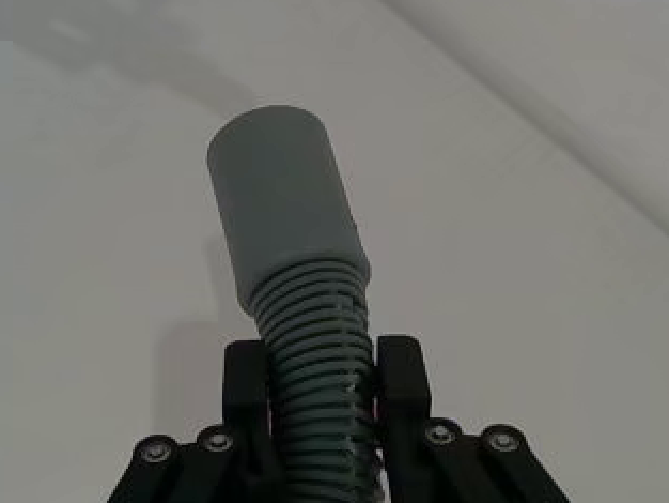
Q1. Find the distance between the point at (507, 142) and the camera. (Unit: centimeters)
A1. 38.3

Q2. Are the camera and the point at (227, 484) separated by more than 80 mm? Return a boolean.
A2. true

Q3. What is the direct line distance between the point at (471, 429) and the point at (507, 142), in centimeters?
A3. 14.6

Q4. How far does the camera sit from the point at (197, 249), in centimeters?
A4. 31.5

